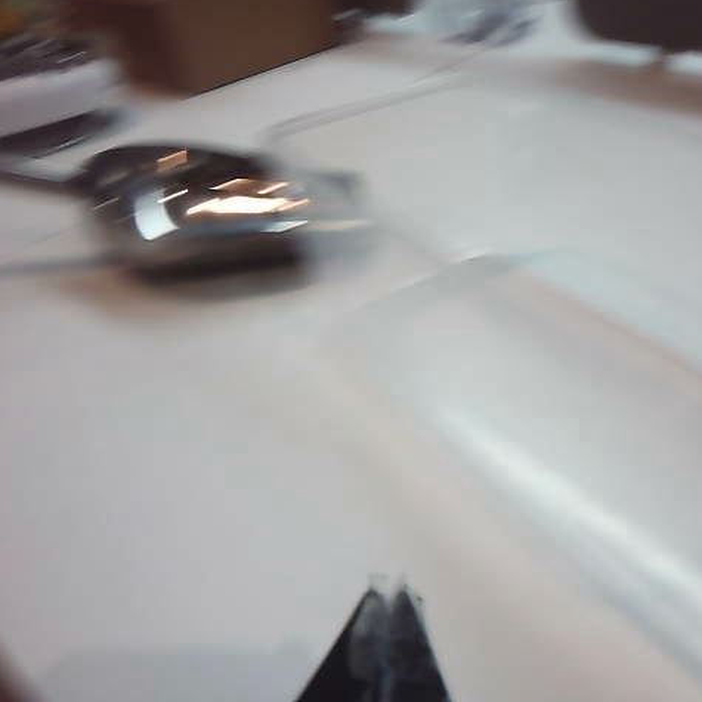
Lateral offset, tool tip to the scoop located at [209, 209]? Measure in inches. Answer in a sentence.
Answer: My estimate is 4.9 inches to the left.
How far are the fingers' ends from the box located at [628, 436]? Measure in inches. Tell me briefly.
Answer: Roughly 7.6 inches.
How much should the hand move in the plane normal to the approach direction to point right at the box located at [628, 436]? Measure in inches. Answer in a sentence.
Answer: Shift 3.4 inches to the right and 2.6 inches down.
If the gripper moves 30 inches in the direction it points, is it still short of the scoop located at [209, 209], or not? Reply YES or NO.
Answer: NO
